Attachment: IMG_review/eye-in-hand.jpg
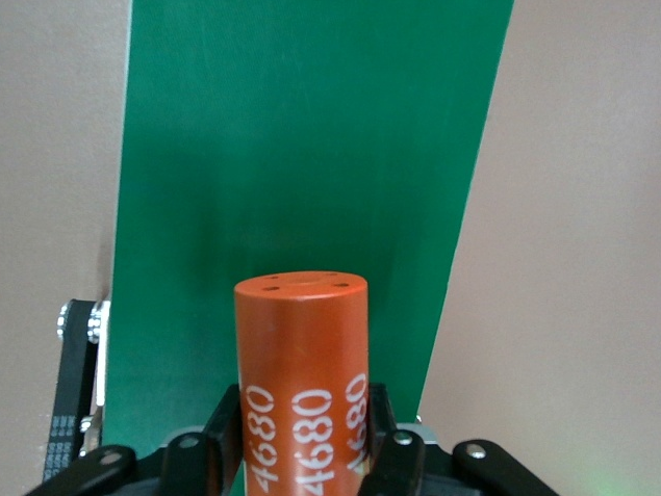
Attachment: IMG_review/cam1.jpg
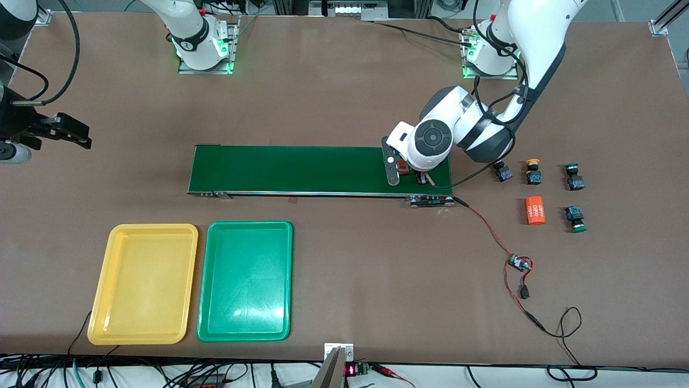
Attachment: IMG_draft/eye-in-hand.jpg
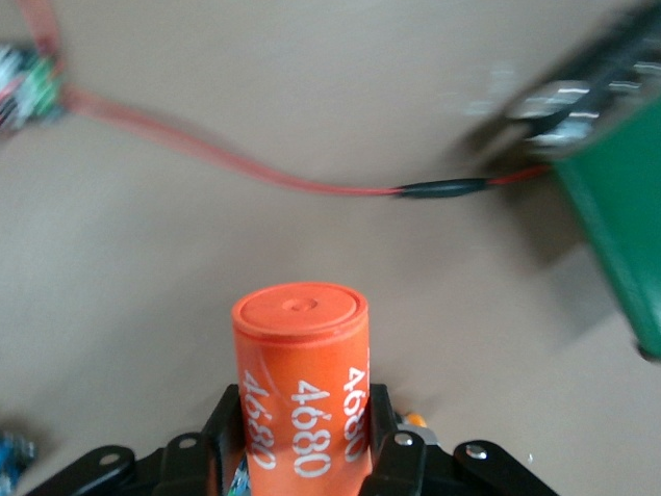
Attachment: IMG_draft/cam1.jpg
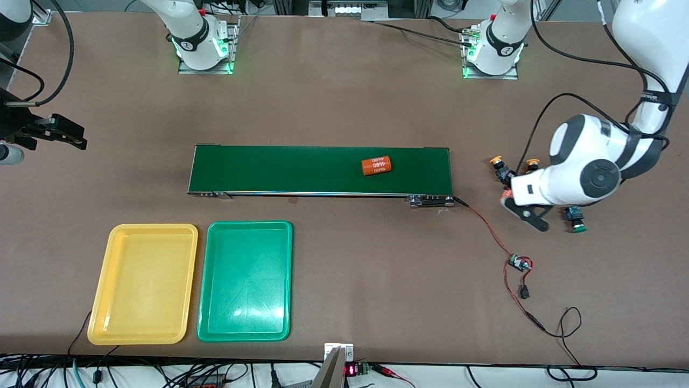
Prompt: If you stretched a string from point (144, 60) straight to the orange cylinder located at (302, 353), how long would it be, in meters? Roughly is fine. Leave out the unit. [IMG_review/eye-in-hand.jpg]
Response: 0.12

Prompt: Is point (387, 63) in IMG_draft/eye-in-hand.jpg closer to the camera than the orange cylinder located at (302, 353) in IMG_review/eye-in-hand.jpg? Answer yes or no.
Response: no

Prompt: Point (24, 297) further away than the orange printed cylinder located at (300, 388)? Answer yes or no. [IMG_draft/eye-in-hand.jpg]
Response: yes

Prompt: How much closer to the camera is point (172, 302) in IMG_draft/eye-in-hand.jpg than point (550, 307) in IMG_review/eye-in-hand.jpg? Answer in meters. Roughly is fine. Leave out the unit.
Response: 0.05

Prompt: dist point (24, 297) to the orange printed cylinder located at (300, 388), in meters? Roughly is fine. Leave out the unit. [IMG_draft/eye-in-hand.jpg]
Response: 0.22

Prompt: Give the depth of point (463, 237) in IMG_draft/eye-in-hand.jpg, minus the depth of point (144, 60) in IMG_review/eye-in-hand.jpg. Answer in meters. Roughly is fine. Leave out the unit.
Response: 0.12

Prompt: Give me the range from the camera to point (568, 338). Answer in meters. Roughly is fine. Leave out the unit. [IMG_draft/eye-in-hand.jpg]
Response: 0.31

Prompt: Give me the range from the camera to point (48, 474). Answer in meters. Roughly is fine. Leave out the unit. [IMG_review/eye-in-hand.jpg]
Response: 0.18

